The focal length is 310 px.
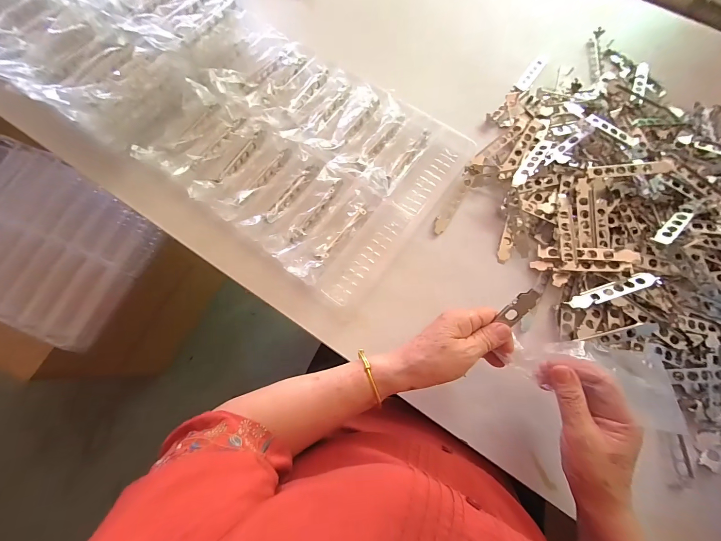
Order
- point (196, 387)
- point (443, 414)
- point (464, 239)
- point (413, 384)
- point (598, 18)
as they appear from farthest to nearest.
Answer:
1. point (196, 387)
2. point (598, 18)
3. point (464, 239)
4. point (443, 414)
5. point (413, 384)

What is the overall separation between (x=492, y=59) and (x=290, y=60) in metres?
0.413

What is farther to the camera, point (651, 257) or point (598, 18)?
point (598, 18)

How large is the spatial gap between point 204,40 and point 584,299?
0.692 m

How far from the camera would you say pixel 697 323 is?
40.6 cm

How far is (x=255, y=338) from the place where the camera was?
1216 mm

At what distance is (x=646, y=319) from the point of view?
1.340 feet

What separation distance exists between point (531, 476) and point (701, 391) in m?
0.253

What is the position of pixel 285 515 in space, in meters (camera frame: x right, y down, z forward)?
(-0.048, 0.154, 0.194)

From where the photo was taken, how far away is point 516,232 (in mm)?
470

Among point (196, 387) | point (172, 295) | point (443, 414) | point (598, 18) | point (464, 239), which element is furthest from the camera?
point (196, 387)

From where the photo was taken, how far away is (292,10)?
64.6 cm

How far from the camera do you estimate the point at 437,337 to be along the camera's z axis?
316 mm

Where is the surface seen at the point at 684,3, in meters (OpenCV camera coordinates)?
(1.817, -1.497, 1.723)

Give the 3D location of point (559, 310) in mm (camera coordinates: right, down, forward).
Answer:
(281, 57, 435)

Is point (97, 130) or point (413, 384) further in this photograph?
point (97, 130)

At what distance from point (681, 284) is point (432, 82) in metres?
0.616

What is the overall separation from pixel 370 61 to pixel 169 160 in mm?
532

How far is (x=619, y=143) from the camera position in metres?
0.489

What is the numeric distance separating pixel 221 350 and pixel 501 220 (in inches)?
42.32

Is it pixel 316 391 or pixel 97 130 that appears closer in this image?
pixel 316 391

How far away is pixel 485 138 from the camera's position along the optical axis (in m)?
0.523

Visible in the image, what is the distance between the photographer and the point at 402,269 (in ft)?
1.516
